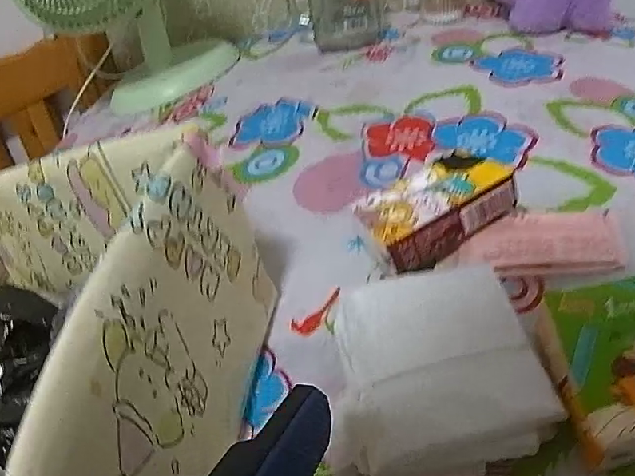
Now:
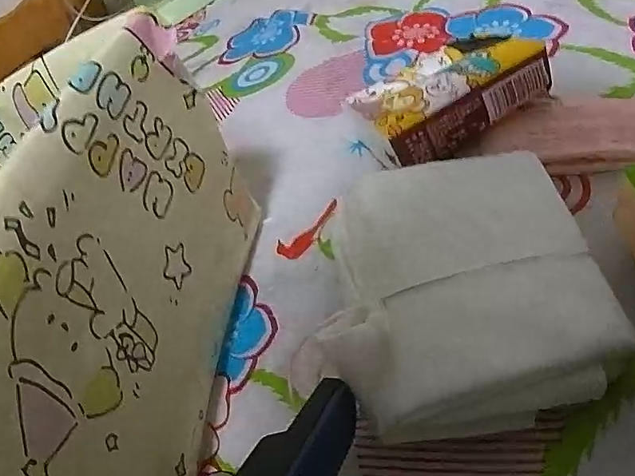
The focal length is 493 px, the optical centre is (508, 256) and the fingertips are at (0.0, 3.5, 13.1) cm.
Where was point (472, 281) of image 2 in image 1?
[440, 370]
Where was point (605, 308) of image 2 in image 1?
[538, 390]
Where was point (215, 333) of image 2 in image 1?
[243, 389]
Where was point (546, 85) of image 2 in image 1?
[512, 203]
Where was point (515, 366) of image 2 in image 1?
[470, 431]
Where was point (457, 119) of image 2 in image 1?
[439, 231]
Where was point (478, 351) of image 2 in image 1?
[442, 421]
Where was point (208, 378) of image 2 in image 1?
[238, 423]
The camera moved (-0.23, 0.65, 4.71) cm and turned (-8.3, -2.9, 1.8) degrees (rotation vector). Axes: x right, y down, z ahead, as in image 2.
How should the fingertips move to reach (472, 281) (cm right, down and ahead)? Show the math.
Same point in image 1: (440, 370)
Lens distortion: too large to triangulate
Depth ≈ 12.3 cm
Right of the camera = (x − centre x) × depth ÷ focal length = (472 − 508) × 12.3 ÷ 493 = -0.9 cm
Down from the camera = (y − centre y) × depth ÷ focal length = (281 − 256) × 12.3 ÷ 493 = 0.6 cm
From the fingertips = (right, down, depth) − fingertips = (-0.9, 0.6, 12.3) − (0.0, 3.5, 13.1) = (-0.9, -2.9, -0.8) cm
Would closing now pinch that exact spot? no
